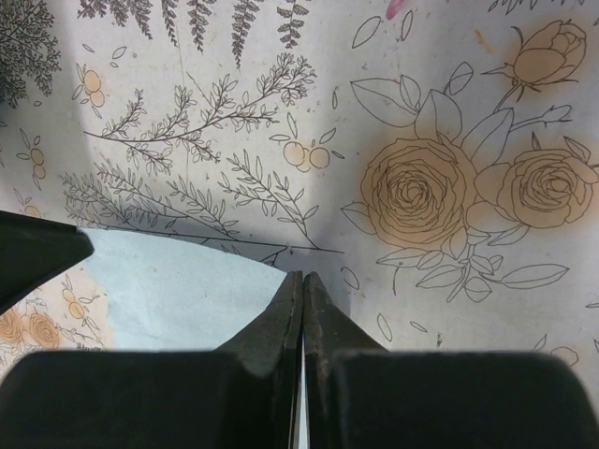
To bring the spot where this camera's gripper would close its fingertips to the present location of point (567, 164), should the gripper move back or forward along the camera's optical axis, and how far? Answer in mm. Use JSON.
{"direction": "back", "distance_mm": 26}

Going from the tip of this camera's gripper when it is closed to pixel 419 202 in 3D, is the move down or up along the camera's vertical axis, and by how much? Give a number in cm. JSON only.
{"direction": "up", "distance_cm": 2.8}

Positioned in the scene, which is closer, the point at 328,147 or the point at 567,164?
the point at 567,164

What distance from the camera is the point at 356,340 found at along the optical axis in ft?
0.273

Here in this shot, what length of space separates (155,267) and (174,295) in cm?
1.7

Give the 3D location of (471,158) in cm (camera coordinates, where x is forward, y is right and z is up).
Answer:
(13.3, 5.7, 2.2)

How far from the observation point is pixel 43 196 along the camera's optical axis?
224 millimetres

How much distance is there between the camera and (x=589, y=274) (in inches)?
5.07

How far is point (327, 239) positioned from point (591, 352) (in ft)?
0.330

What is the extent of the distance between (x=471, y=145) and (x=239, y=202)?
9.4cm

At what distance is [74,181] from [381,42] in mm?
168

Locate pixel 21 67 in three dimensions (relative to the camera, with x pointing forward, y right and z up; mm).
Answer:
(202, -138, 78)

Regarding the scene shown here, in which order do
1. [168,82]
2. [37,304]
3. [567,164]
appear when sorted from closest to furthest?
1. [567,164]
2. [168,82]
3. [37,304]

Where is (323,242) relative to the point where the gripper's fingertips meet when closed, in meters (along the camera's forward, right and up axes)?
(0.015, 0.008, 0.013)

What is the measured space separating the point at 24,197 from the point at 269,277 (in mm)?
157

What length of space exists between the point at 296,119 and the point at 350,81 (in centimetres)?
2.5

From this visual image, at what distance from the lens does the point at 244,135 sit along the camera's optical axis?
6.45 inches

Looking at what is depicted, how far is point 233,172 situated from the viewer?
0.561ft

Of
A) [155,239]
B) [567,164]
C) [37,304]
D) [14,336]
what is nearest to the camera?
[567,164]

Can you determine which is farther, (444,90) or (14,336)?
(14,336)

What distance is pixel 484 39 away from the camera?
12.2cm

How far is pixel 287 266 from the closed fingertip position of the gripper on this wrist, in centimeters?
2.6

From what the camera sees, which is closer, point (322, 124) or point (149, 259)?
point (322, 124)

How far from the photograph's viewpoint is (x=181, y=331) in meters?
0.213

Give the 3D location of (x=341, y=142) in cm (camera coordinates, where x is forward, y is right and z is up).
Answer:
(14.9, 1.5, 3.0)

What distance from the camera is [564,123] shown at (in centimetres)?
12.0

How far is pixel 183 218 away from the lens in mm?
189
